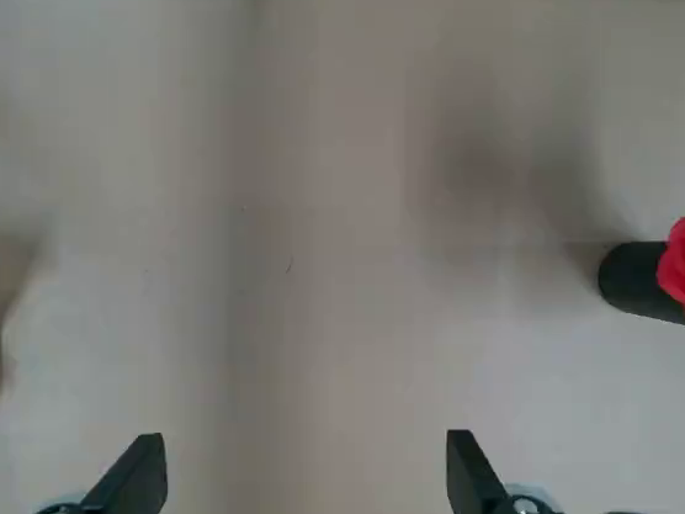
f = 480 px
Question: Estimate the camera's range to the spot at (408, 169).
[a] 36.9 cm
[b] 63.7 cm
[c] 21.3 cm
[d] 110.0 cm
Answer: [b]

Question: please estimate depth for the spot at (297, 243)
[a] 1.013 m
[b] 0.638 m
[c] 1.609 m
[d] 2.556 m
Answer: [b]

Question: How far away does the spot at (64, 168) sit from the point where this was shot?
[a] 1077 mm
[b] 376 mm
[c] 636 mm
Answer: [c]

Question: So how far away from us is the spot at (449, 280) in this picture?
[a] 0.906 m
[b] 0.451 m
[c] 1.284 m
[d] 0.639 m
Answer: [d]

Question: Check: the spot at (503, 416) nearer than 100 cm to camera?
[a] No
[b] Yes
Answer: [b]

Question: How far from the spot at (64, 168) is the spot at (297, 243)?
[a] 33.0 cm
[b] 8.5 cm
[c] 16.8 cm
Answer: [a]

